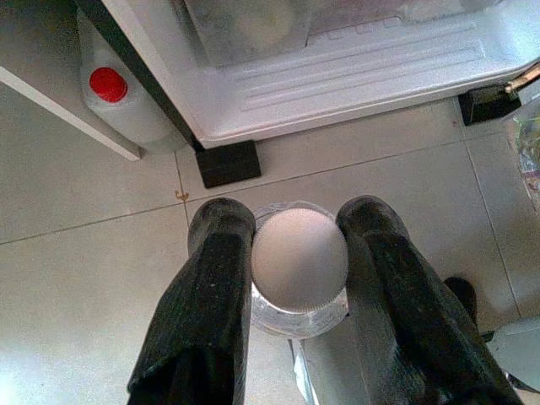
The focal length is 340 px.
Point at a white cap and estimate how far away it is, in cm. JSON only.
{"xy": [299, 256], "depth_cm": 8.7}
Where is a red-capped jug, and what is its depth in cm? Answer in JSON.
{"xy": [117, 98], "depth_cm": 46.8}
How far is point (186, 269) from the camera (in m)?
0.069
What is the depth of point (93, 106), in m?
0.478
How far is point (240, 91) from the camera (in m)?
0.603
